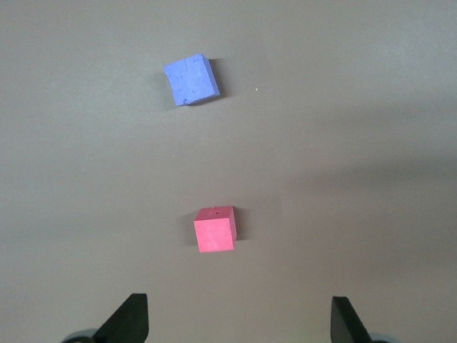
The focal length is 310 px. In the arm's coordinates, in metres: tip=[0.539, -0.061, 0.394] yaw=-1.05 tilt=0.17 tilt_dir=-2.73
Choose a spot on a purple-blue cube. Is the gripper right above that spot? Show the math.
Purple-blue cube: pixel (189, 75)
Where the gripper would land: (257, 173)
Gap right in the image ≈ -0.094 m
Gap up in the image ≈ 0.159 m
Image right, in the arm's axes = (cos(yaw), sin(yaw)) = (cos(-1.05), sin(-1.05)) = (0.498, -0.867)
Image up, in the arm's axes = (-sin(yaw), cos(yaw)) = (0.867, 0.498)
Move = gap right × image right + gap up × image up = -0.094 × (0.498, -0.867) + 0.159 × (0.867, 0.498) = (0.091, 0.161) m
Target = tip + move = (0.539, -0.061) + (0.091, 0.161) = (0.630, 0.100) m
Length of the move = √(0.091² + 0.161²) = 0.185 m
Lined up (within 0.02 m)? 0.185 ≥ 0.02, so no
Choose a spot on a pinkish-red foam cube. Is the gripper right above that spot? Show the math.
Pinkish-red foam cube: pixel (214, 222)
Where the gripper would land: (257, 173)
Gap right in the image ≈ -0.071 m
Gap up in the image ≈ -0.072 m
Image right, in the arm's axes = (cos(yaw), sin(yaw)) = (cos(-1.05), sin(-1.05)) = (0.498, -0.867)
Image up, in the arm's axes = (-sin(yaw), cos(yaw)) = (0.867, 0.498)
Move = gap right × image right + gap up × image up = -0.071 × (0.498, -0.867) + (-0.072) × (0.867, 0.498) = (-0.098, 0.026) m
Target = tip + move = (0.539, -0.061) + (-0.098, 0.026) = (0.441, -0.035) m
Length of the move = √((-0.098)² + 0.026²) = 0.101 m
Lined up (within 0.02 m)? 0.101 ≥ 0.02, so no
